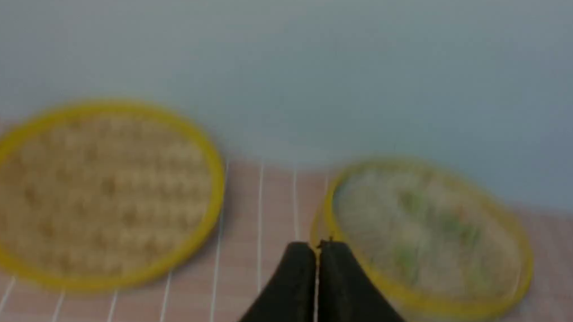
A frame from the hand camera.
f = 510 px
**What distance is the spot at pixel (305,178) from the camera at, in centimeters? A rough figure will do. Leave out the unit.**
76

**From where this photo was taken, how far away is the basket at (452,303), in centimeters? A rough figure will do. Leave out the unit.**
57

**depth from camera for the spot at pixel (96,230)
(in centimeters) A rough figure will do. Leave out the unit.**
57

**The spot at pixel (410,144) and the spot at pixel (72,290): which one is nearer to the camera?**
spot at pixel (72,290)

**How far is the spot at pixel (72,290) located from the basket at (452,303), in centimeters? A rough figure will do. Leave out the unit.**
40

**Distance of the spot at pixel (305,178) relative to the spot at pixel (96,230), in centimeters? A rough figure will do. Leave out the unit.**
31

**How far away from the viewer does the spot at pixel (28,110) sit, in centimeters? A rough figure will do. Leave out the unit.**
65

